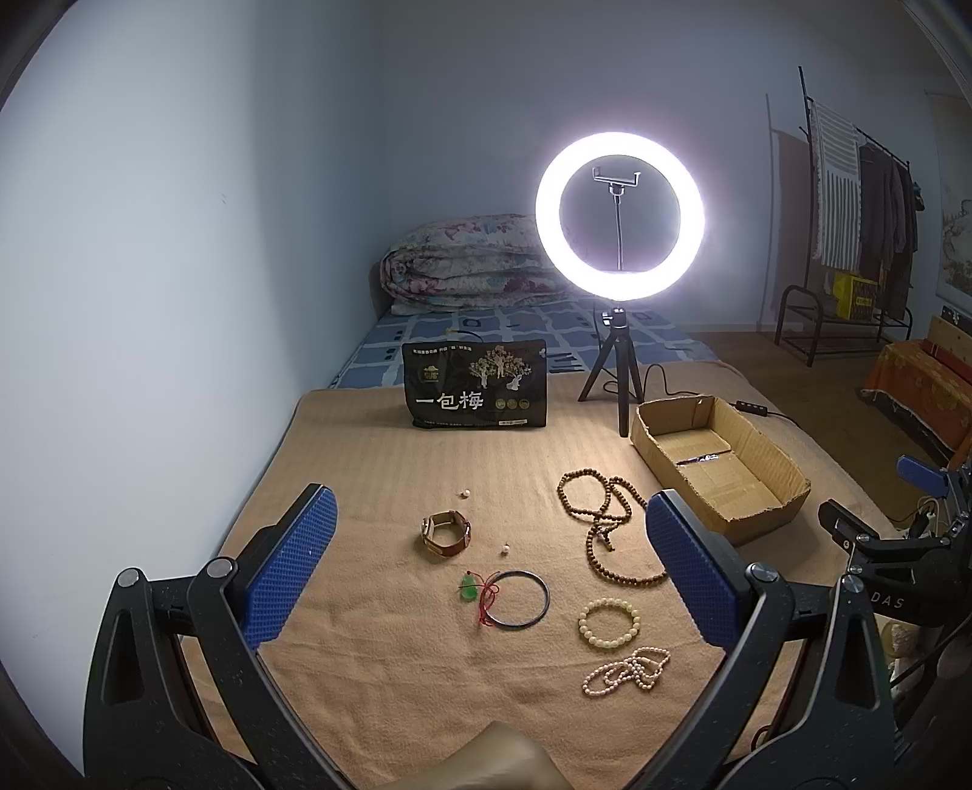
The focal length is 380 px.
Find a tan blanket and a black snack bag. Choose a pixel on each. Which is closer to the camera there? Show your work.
Tan blanket: pixel (389, 462), depth ≈ 55.0 cm
Black snack bag: pixel (475, 383), depth ≈ 60.8 cm
Depths: 55.0 < 60.8
Closer to the camera: tan blanket
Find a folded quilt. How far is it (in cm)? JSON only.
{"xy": [468, 262], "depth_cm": 125.2}
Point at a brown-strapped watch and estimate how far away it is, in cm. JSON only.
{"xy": [445, 533], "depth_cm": 42.1}
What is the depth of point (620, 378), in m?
0.59
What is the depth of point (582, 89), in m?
1.32
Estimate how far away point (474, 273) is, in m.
1.27
